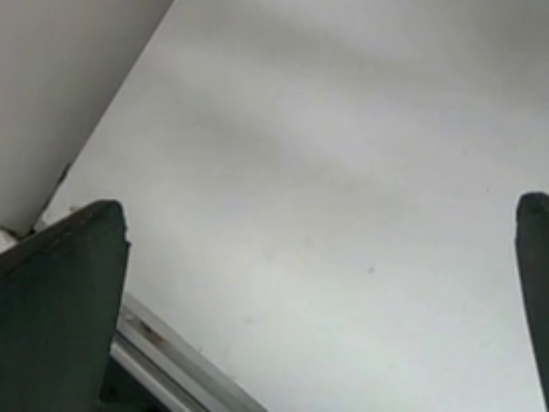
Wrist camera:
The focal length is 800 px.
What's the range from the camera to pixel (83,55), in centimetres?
75.8 cm.
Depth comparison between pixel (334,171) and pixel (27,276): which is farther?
Pixel (334,171).
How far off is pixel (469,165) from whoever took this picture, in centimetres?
51.6 cm.
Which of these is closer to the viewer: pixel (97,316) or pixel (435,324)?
Pixel (97,316).
